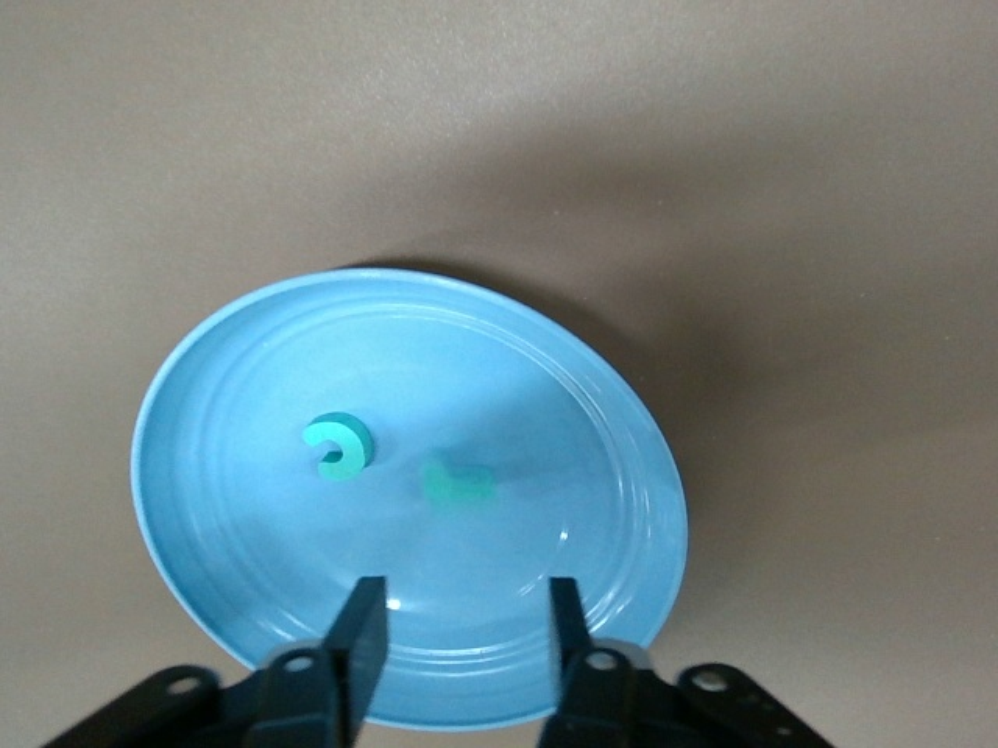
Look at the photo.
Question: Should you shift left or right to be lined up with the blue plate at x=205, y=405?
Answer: From what I can see, left.

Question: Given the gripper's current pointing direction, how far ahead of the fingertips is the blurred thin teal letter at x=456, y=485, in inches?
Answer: The blurred thin teal letter at x=456, y=485: 2.4 inches.

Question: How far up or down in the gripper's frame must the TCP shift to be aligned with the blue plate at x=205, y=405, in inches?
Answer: The gripper should go 1.9 inches up.

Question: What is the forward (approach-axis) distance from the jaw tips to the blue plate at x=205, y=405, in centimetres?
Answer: 5.1 centimetres ahead.

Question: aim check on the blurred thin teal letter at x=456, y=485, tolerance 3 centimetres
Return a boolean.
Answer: True

